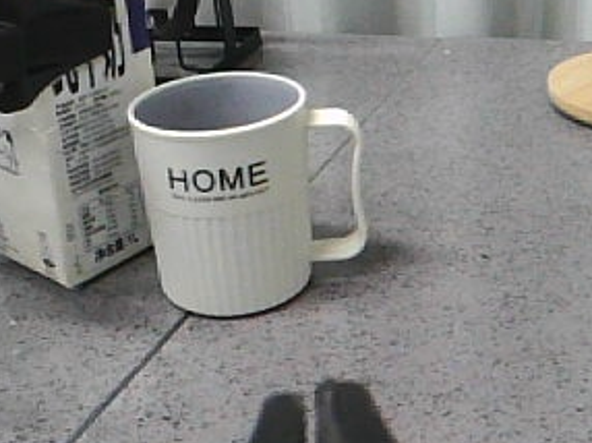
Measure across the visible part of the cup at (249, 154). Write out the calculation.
Physical size ~ 11.6 cm
Opposite edges: (234, 73), (279, 305)
Size in pixels = sqrt((279 - 234)**2 + (305 - 73)**2) = 236 px
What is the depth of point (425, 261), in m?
0.516
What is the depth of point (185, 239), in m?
0.465
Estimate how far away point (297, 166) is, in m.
0.467
